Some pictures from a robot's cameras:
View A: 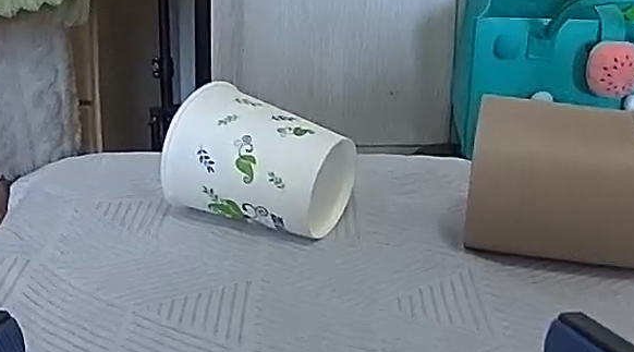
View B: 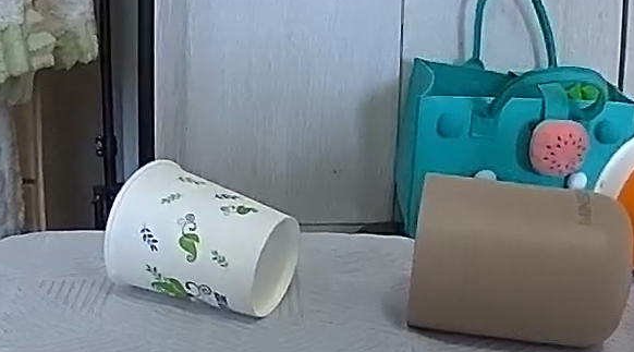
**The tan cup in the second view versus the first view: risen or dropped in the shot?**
Dropped.

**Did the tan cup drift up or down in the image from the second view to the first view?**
Up.

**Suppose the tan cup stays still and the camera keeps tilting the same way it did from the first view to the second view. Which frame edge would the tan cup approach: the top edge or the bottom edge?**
The bottom edge.

